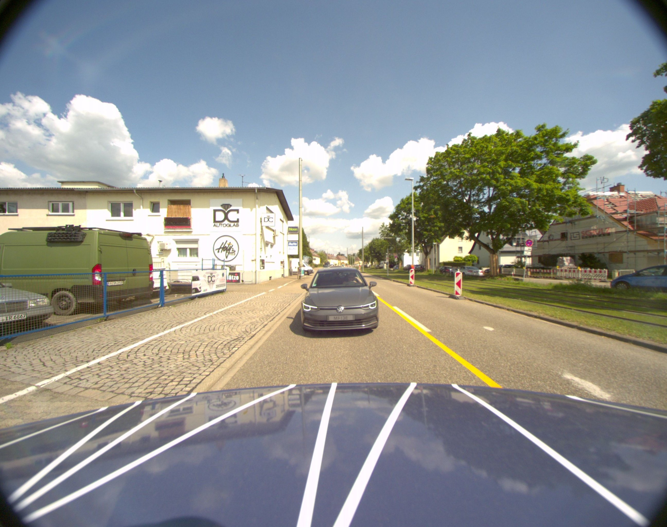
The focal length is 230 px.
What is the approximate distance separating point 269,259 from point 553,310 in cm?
1859

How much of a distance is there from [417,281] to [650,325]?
15361 millimetres

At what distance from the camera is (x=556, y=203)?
20.3 metres

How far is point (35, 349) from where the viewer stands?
15.0 ft

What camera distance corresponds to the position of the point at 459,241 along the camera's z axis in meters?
59.6

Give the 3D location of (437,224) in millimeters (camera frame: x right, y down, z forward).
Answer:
(15394, -6271, 35225)

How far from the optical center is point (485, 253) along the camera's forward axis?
45.5 metres

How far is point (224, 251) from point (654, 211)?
3950 centimetres

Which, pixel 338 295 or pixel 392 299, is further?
pixel 392 299

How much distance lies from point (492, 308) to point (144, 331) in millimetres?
10638

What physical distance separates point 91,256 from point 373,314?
7.94m

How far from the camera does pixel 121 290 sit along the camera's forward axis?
651 centimetres

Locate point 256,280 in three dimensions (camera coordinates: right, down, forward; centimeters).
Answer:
(-591, 112, 1777)

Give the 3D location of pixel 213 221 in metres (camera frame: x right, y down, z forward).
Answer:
(-9.29, -3.43, 17.91)

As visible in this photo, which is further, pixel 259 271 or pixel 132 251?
pixel 259 271

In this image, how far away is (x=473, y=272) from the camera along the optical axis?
26906 mm

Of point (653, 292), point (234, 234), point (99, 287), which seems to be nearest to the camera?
point (99, 287)

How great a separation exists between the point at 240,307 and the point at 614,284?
19.5 m

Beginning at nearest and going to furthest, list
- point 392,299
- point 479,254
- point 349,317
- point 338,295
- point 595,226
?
point 349,317 < point 338,295 < point 392,299 < point 595,226 < point 479,254

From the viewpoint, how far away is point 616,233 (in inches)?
925

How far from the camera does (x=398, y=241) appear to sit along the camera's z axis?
59579 mm

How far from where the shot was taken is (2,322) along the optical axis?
14.6ft

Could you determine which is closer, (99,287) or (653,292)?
(99,287)
